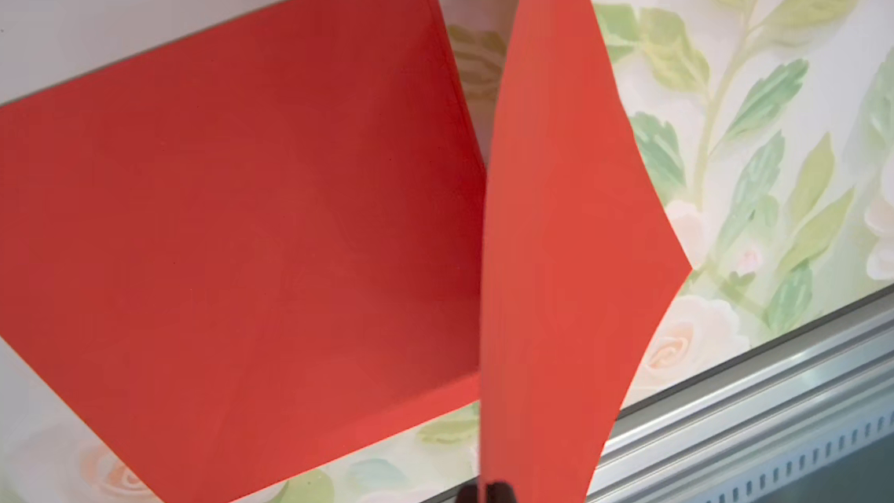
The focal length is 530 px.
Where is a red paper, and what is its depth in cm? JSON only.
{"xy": [205, 223], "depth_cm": 19.9}
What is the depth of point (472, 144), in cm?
21.1
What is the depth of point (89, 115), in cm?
17.4
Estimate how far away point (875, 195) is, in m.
0.283
